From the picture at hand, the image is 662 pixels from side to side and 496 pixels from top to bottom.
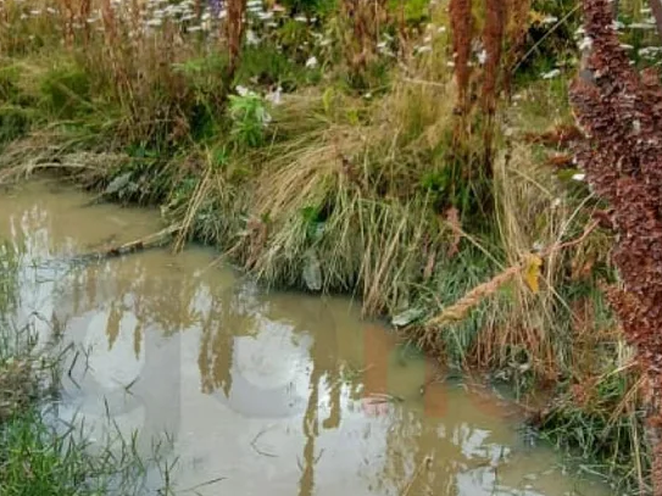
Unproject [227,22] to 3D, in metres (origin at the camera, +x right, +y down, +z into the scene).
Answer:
(-0.53, -1.16, 4.30)

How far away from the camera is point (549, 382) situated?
9.73 ft

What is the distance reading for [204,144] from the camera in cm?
422

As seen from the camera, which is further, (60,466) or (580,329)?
(580,329)

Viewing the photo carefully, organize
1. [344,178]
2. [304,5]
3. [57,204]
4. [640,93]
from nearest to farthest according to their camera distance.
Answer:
[640,93]
[344,178]
[57,204]
[304,5]

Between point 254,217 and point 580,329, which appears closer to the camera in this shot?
point 580,329

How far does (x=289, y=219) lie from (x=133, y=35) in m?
1.58

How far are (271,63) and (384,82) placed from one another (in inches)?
27.9

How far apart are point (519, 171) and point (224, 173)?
1.31 m

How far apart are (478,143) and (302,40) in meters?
1.63

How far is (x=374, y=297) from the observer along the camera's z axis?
11.0 ft

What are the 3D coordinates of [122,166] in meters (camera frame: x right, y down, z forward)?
(-1.08, -0.42, 4.32)

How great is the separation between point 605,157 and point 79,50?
3.86 m

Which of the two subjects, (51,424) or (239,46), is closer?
(51,424)

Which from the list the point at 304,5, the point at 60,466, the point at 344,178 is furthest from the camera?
the point at 304,5

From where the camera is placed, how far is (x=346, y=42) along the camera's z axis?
13.6 feet

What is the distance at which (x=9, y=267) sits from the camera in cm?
328

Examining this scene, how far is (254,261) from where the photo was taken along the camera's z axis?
142 inches

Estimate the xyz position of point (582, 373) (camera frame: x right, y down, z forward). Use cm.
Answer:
(74, 37, 286)

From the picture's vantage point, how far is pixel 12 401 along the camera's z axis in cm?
236

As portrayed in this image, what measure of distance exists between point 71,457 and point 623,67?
1692 mm

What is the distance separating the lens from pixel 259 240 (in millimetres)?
3617

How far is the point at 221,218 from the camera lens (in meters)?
3.87
